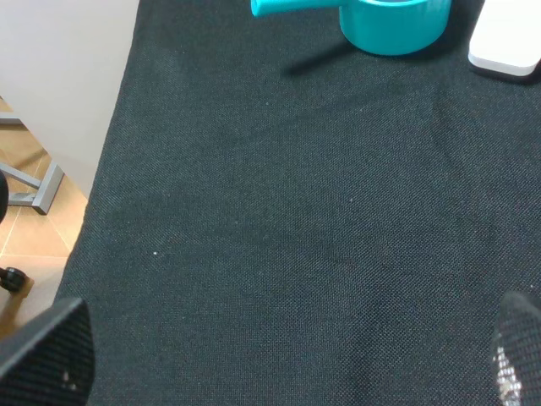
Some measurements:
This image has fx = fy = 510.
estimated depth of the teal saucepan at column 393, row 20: 16.3 inches
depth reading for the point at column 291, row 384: 12.7 inches
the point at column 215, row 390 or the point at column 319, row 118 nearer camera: the point at column 215, row 390
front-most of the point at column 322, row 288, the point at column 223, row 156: the point at column 322, row 288
